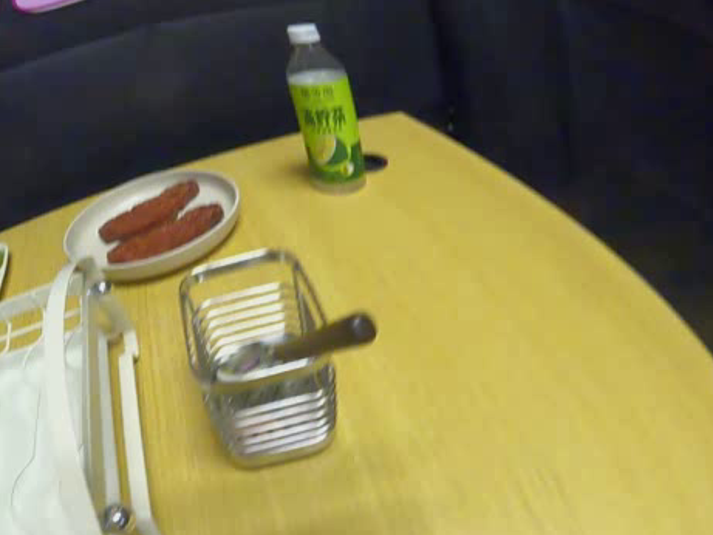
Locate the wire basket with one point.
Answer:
[260, 365]

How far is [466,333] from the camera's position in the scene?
36.8 centimetres

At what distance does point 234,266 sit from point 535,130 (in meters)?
0.776

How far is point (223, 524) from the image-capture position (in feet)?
0.766

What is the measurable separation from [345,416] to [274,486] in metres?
0.068

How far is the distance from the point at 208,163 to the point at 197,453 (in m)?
0.504

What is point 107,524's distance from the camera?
161 mm

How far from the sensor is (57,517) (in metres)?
0.227

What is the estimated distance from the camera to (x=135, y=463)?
0.850 ft

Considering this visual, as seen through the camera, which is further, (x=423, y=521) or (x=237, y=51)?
(x=237, y=51)

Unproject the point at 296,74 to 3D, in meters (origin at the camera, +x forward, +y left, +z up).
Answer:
(0.476, 0.040, 0.220)

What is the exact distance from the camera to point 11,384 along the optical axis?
1.056ft

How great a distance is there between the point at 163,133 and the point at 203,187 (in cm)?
21.4

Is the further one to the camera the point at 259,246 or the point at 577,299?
the point at 259,246

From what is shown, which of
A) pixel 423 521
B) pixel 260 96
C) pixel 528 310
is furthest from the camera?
pixel 260 96

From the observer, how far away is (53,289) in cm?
23.1

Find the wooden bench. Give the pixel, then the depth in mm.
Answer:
[539, 466], 269 mm

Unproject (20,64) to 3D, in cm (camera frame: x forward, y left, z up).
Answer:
(54.4, 40.7, 35.7)

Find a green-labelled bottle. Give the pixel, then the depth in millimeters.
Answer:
[325, 110], 485 millimeters

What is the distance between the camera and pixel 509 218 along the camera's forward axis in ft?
1.622
